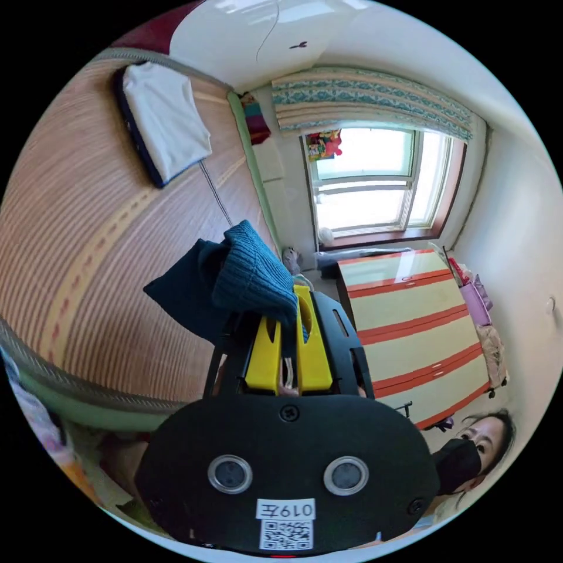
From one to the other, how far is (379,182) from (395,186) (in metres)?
0.34

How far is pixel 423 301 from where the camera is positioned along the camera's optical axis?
185.9 cm

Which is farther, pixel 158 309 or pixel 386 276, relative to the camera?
pixel 386 276

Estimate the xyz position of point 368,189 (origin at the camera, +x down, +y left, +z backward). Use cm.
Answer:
(-163.4, -141.7, -231.5)

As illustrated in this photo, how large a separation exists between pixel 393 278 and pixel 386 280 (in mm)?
131

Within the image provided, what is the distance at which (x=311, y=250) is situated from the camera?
9.529ft

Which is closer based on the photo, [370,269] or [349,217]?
[370,269]

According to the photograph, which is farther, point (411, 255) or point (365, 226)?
point (365, 226)

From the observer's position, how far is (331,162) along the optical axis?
195.6 cm

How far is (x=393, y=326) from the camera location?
1.79 meters

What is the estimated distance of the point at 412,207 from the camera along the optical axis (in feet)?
8.04

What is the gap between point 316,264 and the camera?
9.165 feet

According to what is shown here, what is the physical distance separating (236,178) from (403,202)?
10.258 feet

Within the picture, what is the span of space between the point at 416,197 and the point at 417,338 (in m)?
2.58

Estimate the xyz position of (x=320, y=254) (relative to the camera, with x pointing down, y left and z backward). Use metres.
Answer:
(-0.515, -0.572, -2.631)

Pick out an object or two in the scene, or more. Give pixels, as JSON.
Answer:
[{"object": "striped bed mat", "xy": [94, 234]}, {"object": "window", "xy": [363, 182]}, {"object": "blue knitted long-sleeve shirt", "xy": [246, 281]}]

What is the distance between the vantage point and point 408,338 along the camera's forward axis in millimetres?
1665

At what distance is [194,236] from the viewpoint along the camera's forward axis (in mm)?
550
